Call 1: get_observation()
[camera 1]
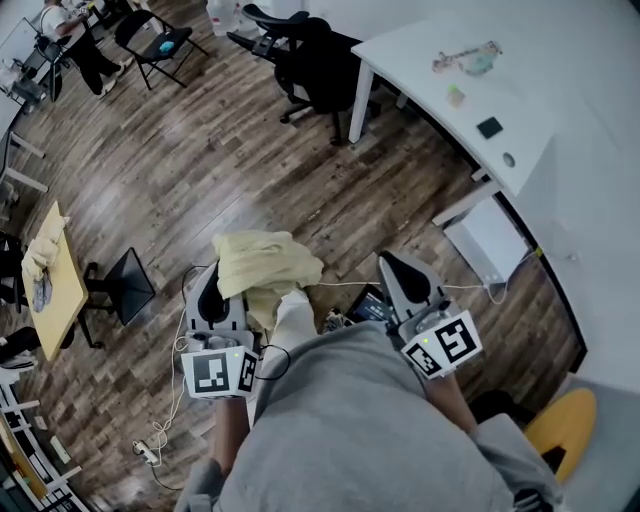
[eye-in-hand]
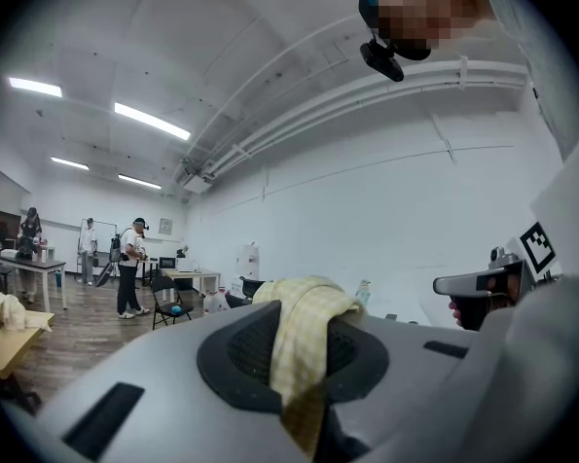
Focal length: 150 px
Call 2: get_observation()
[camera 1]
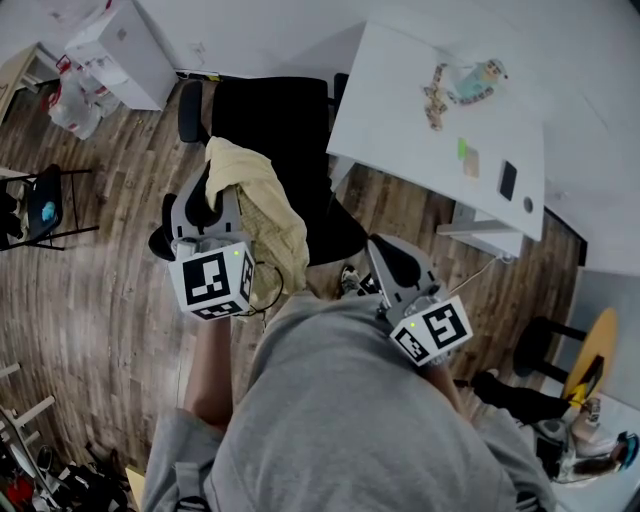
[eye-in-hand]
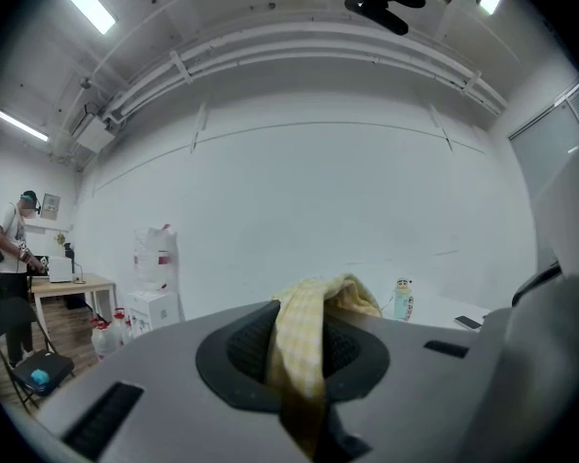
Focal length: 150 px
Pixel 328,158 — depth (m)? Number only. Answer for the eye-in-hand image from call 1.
1.74
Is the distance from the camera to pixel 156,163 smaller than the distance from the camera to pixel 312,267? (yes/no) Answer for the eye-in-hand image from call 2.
No
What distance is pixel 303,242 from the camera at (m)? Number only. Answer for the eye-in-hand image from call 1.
1.79
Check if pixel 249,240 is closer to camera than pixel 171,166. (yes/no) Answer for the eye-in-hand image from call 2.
Yes
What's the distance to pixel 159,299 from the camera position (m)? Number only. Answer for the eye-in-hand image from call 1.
2.50
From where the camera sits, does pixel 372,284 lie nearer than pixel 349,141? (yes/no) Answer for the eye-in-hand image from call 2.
Yes
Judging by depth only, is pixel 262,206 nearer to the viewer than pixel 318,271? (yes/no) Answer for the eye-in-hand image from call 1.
No
